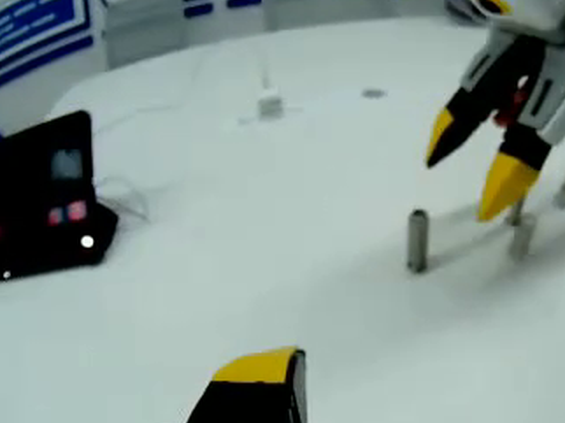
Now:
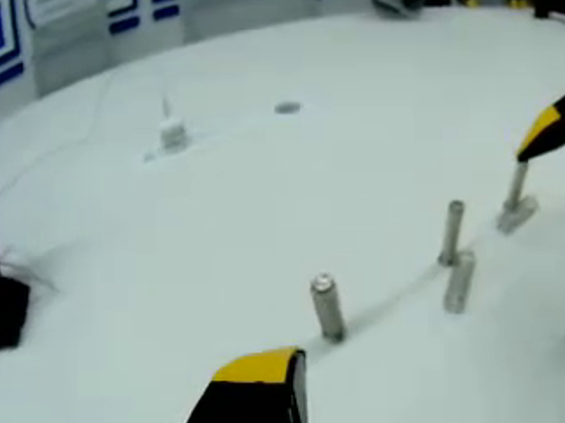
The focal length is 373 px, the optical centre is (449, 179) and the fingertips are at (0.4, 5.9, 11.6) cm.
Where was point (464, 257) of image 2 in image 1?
[526, 220]
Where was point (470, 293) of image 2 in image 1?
[528, 253]
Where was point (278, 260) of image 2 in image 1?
[357, 215]
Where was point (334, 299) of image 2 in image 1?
[425, 229]
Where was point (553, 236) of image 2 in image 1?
out of view
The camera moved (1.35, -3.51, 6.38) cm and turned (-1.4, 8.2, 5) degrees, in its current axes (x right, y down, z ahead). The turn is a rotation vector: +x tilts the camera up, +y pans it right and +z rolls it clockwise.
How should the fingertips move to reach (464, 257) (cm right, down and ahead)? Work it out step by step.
Match in image 1: (526, 220)
Lens distortion: small
With the camera's turn undone = (526, 220) rotated by (1.4, -8.2, -5) degrees = (474, 206)
Parallax in y = 206 − 257 = -51 px
Pixels from centre = 206 − 179 = 27 px
Depth = (focal length × move down − pixels from centre × move ahead) / parallax = (373 × (-3.51) − 27 × 6.38) / (-51) = (-1309.23 − 172.26) / (-51) = -1481.49 / (-51) = 29.0 cm
Right of the camera = (x − centre x) × depth / focal length = (464 − 449) × 29.0 / 373 = 1.2 cm
Down from the camera = (y − centre y) × depth / focal length = (257 − 179) × 29.0 / 373 = 6.1 cm
Offset = (right, down, depth) − fingertips = (1.2, 6.1, 29.0) − (0.4, 5.9, 11.6) = (0.8, 0.2, 17.4) cm
If I closed now, would that point be between the fingertips? no
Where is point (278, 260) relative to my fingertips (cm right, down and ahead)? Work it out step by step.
Match in image 1: (357, 215)
Lens distortion: too large to triangulate
Estimated depth ≈ 27.0 cm
Right of the camera ≈ -13.7 cm
Down from the camera ≈ 6.5 cm
Offset = (right, down, depth) − fingertips = (-13.7, 6.5, 27.0) − (0.4, 5.9, 11.6) = (-14.1, 0.6, 15.4) cm
If I closed now, would that point be between the fingertips? no
